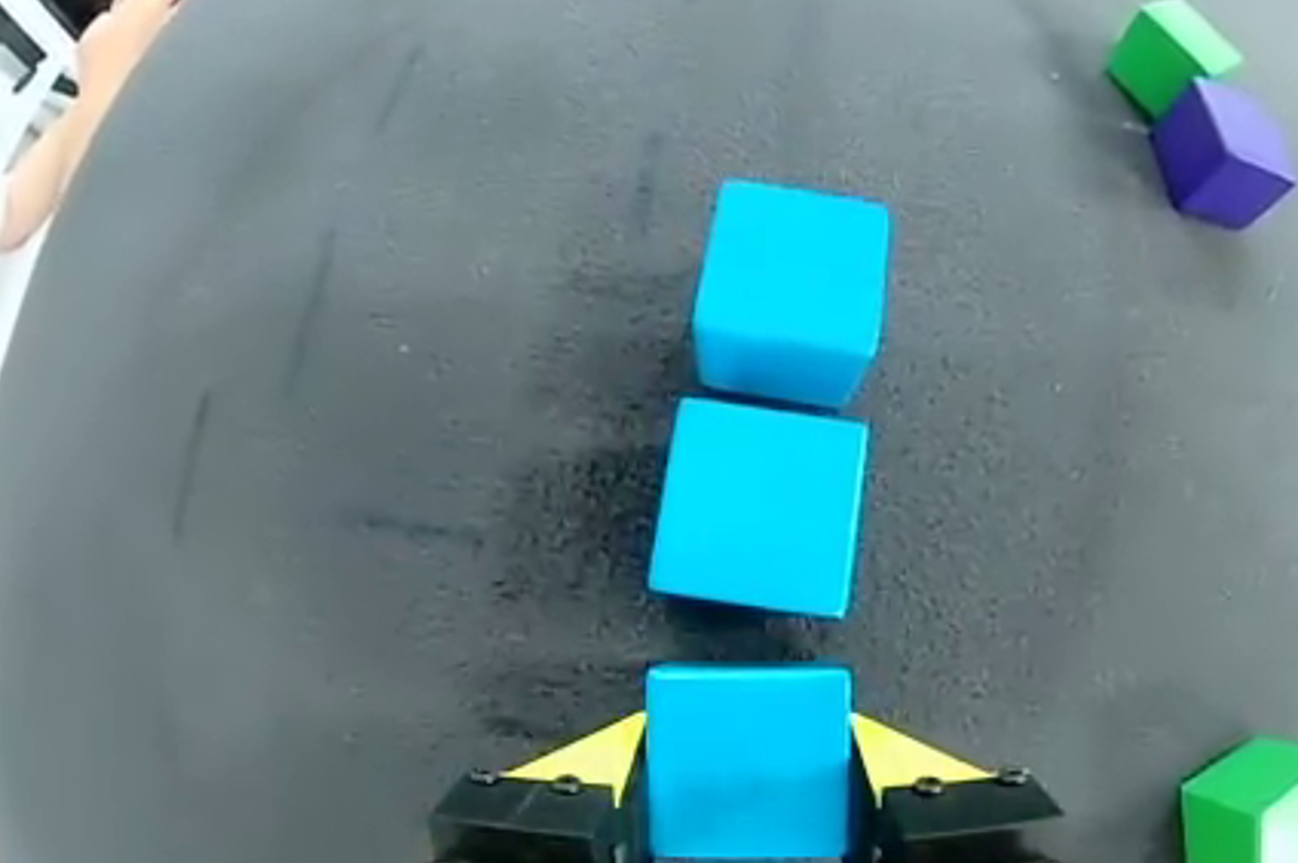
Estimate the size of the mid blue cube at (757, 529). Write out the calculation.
Actual span ≈ 3.1 cm
Endpoints: (746, 608), (776, 411)
Apparent span = sqrt((776 - 746)^2 + (608 - 411)^2) = 199 px
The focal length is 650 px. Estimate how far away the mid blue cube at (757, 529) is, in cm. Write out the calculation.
Depth = focal length * actual span / apparent span = 650 * 3.1 / 199 = 10.1 cm
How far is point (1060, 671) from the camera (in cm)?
12.2
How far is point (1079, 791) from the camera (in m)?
0.117
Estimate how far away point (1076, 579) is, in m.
0.125
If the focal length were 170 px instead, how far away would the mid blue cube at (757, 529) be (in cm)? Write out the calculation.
Depth = focal length * actual span / apparent span = 170 * 3.1 / 199 = 2.6 cm
